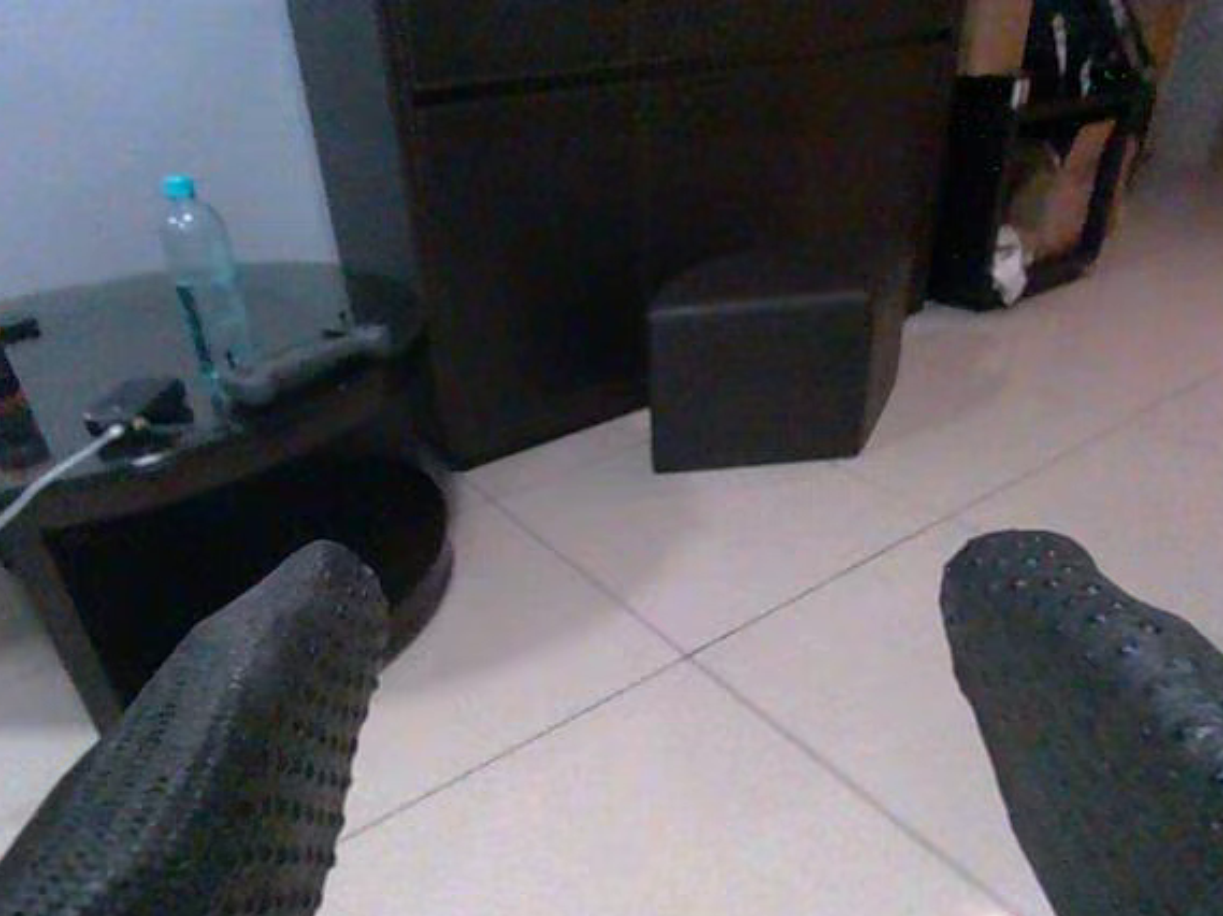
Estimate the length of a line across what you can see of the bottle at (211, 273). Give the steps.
Actual size ≈ 6.4 cm
Opposite edges: (174, 284), (234, 267)
Size in the image = √((234 - 174)² + (284 - 267)²) = 62 px
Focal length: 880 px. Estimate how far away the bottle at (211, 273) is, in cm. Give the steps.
Distance = focal length · actual size / size in the image = 880 · 6.4 / 62 = 90.8 cm
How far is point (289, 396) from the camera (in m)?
0.929
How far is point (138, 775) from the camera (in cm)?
6.0
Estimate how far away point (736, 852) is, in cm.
90.6
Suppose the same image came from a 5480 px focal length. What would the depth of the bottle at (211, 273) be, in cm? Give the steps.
Distance = focal length · actual size / size in the image = 5480 · 6.4 / 62 = 565.7 cm
